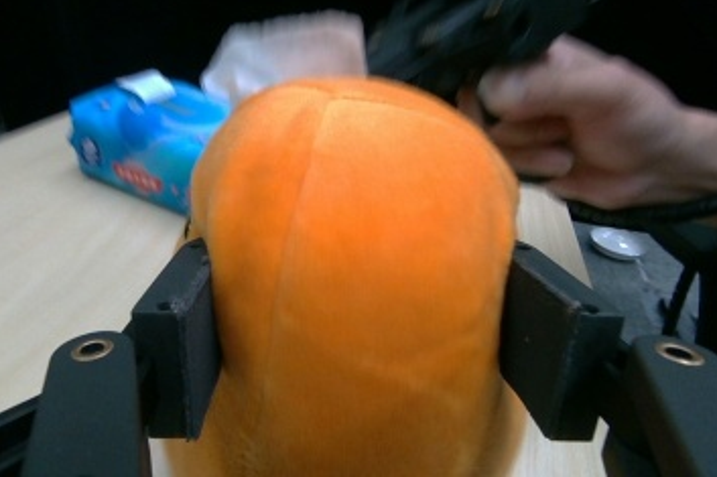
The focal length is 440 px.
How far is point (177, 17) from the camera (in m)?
0.95
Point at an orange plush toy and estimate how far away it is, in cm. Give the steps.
Pixel: (354, 187)
Edge pixels: (214, 277), (504, 277)
Apparent span = 504 - 214 = 290 px
Actual span ≈ 5.3 cm
Distance from the camera = focal length · actual span / apparent span = 440 · 5.3 / 290 = 8.0 cm
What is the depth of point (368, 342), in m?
0.07
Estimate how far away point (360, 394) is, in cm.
7.3
